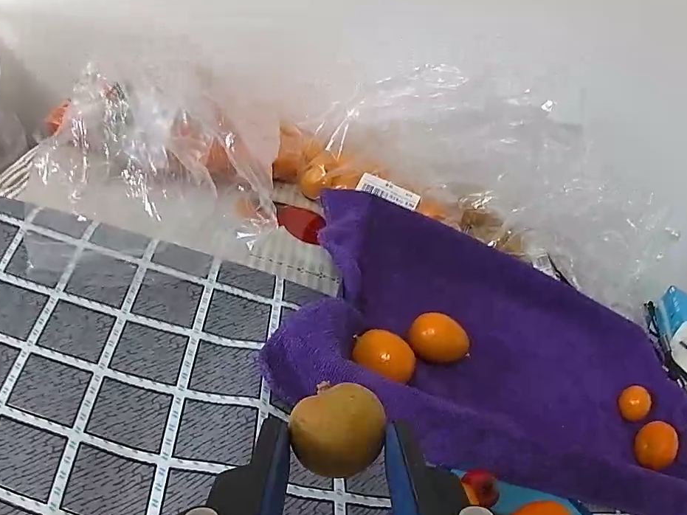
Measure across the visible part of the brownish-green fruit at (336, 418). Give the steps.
Actual size ≈ 2.7 cm
Opposite edges: (330, 386), (348, 477)
Size in pixels = √((348 − 330)² + (477 − 386)²) = 93 px
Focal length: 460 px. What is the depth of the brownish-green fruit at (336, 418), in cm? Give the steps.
Depth = focal length × actual size / size in pixels = 460 × 2.7 / 93 = 13.4 cm
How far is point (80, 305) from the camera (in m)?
0.220
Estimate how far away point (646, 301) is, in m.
0.590
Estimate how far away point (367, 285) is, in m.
0.319
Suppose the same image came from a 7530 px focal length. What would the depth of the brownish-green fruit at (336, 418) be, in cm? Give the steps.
Depth = focal length × actual size / size in pixels = 7530 × 2.7 / 93 = 218.6 cm
